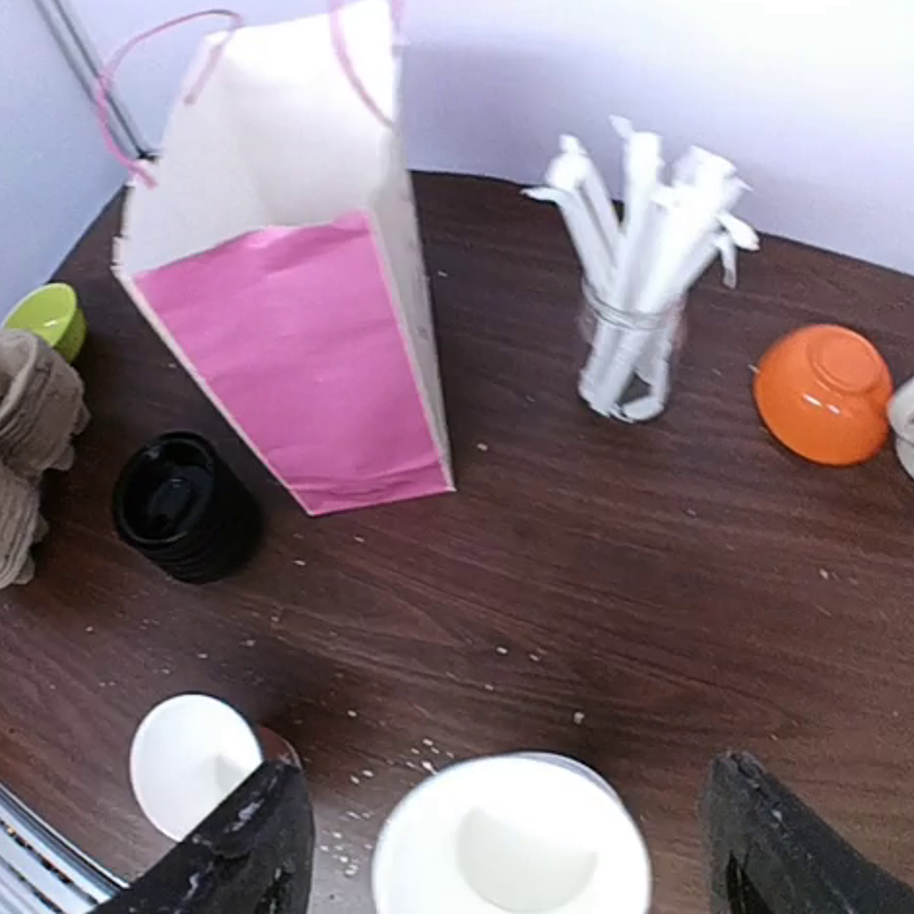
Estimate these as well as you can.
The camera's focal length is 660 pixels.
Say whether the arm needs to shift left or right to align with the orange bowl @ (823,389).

right

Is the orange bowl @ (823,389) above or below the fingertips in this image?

above

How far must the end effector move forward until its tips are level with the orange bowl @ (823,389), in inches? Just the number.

13.7

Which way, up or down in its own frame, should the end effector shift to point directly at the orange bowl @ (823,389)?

down

